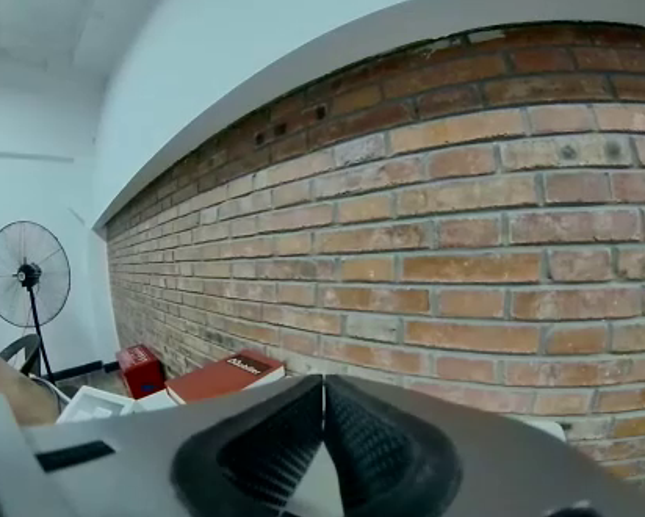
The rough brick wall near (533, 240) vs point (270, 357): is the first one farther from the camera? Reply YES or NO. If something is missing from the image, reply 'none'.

NO

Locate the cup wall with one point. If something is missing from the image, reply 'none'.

none

